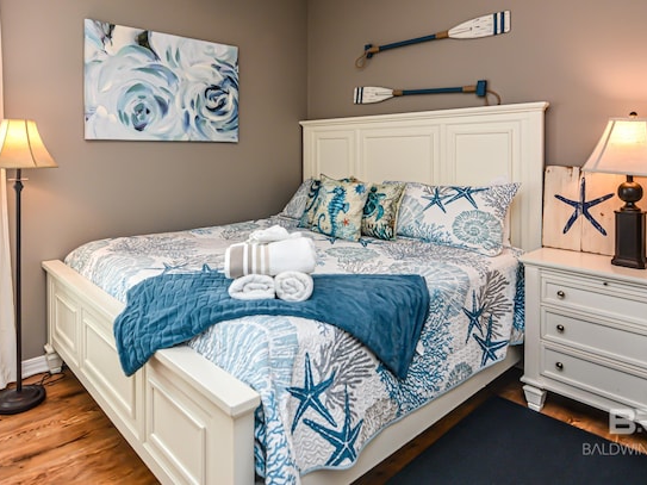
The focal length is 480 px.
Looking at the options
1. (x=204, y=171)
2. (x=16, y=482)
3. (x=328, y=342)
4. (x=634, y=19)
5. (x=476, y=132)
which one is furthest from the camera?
(x=204, y=171)

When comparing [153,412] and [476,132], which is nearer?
[153,412]

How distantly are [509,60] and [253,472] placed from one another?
2450mm

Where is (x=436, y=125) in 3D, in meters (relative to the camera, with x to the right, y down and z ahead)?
(0.69, -0.71, 2.92)

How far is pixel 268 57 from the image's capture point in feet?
11.9

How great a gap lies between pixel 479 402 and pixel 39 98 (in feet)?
9.07

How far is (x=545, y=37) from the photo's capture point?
2.50 m

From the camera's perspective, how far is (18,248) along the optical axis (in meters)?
2.36

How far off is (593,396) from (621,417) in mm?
134

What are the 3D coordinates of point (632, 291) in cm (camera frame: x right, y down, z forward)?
(126, 20, 193)

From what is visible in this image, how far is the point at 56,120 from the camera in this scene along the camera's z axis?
270 cm

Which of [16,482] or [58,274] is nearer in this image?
[16,482]

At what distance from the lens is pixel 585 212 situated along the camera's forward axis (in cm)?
238

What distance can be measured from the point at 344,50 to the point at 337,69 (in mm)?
145

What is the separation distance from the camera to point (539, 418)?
2193mm

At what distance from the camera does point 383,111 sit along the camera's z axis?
337cm

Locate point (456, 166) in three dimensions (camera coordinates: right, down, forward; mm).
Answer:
(795, -453, 2843)

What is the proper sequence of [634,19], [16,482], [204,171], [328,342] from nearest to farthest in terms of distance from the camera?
[328,342]
[16,482]
[634,19]
[204,171]

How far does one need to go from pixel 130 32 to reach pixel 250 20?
0.93 m

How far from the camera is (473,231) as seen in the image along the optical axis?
7.98 ft

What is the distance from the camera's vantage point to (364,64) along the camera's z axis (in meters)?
3.47

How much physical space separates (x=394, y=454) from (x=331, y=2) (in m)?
3.19

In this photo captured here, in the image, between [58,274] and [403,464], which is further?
[58,274]
